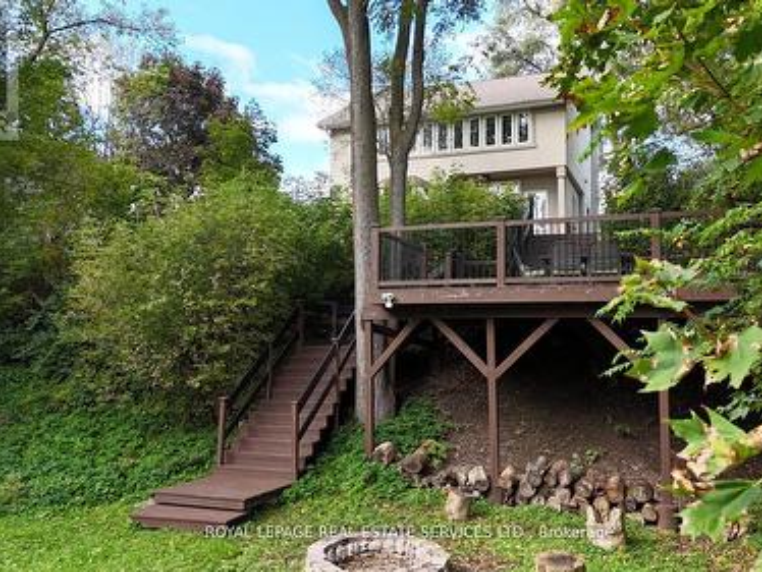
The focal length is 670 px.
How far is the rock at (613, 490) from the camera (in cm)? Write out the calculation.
Opposite edges: (615, 473), (615, 504)
Real span ≈ 33.1 cm
Span in the image = 504 − 473 = 31 px
Distance from the camera = focal length × real span ÷ span in the image = 670 × 33.1 ÷ 31 = 715.4 cm
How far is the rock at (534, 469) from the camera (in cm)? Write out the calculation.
Opposite edges: (543, 455), (532, 487)
Real span ≈ 38.4 cm
Span in the image = √((543 − 532)² + (487 − 455)²) = 34 px
Distance from the camera = focal length × real span ÷ span in the image = 670 × 38.4 ÷ 34 = 756.7 cm
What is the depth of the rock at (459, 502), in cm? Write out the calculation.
Opposite edges: (457, 488), (457, 521)
Real span ≈ 34.3 cm
Span in the image = 521 − 488 = 33 px
Distance from the camera = focal length × real span ÷ span in the image = 670 × 34.3 ÷ 33 = 696.4 cm
